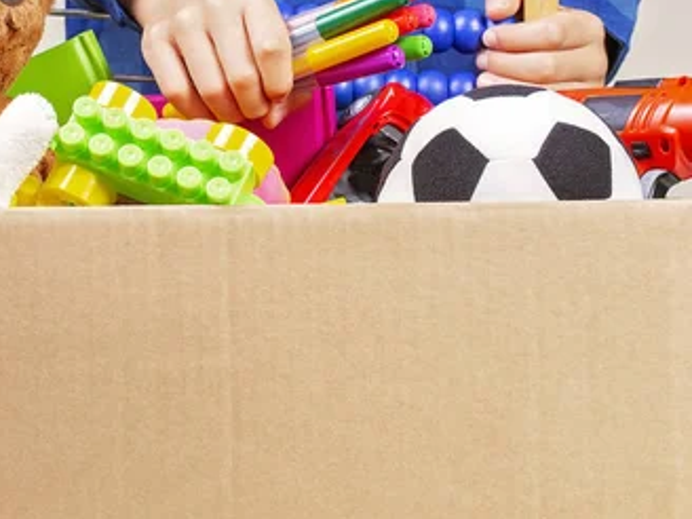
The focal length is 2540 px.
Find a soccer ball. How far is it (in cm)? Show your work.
Position in the image: (511, 152)
Edges: (399, 155), (625, 152)
Apparent size = sqrt((625 - 399)^2 + (155 - 152)^2) = 226 px
Real size ≈ 10.9 cm
Distance from the camera = focal length * real size / apparent size = 2540 * 10.9 / 226 = 122.5 cm
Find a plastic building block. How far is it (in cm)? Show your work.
Position in the image: (148, 159)
Edges: (53, 150), (266, 169)
Apparent size = sqrt((266 - 53)^2 + (169 - 150)^2) = 214 px
Real size ≈ 9.6 cm
Distance from the camera = focal length * real size / apparent size = 2540 * 9.6 / 214 = 113.9 cm
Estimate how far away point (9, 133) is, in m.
1.123
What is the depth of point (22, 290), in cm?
103.4
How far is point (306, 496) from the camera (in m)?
1.035
